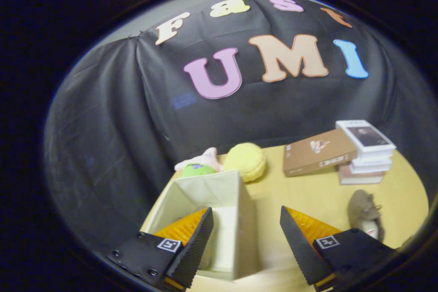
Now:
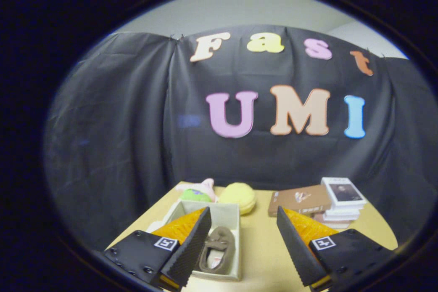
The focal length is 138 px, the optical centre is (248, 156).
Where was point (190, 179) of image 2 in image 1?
[193, 154]
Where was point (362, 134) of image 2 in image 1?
[366, 74]
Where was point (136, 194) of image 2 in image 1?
[144, 187]
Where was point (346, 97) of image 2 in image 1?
[335, 41]
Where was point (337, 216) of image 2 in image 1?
[367, 166]
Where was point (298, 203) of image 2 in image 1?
[317, 153]
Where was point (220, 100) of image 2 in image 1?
[199, 65]
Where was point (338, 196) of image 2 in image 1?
[361, 140]
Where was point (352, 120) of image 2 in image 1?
[350, 61]
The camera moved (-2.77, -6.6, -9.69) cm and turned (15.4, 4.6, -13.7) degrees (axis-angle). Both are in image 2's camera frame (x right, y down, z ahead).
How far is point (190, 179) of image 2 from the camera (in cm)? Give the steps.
In image 1: (193, 154)
Lens distortion: too large to triangulate
Estimated depth ≈ 95.7 cm
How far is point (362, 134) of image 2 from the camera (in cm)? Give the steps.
In image 1: (366, 74)
Lens distortion: too large to triangulate
Estimated depth ≈ 67.6 cm
